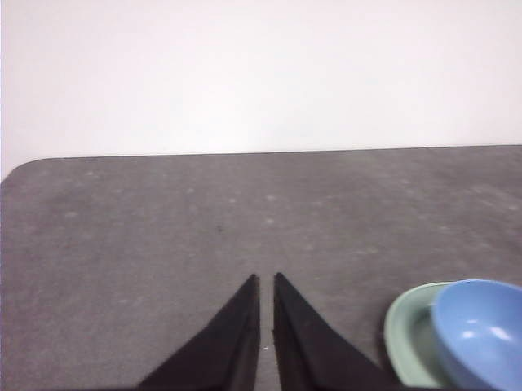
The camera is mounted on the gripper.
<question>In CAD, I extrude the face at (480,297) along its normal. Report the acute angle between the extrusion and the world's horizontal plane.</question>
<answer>~23°</answer>
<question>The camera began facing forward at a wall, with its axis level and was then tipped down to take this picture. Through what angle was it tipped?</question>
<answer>~29°</answer>
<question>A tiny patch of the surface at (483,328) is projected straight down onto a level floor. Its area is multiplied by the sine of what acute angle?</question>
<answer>~52°</answer>
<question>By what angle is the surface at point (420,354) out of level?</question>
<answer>~3°</answer>
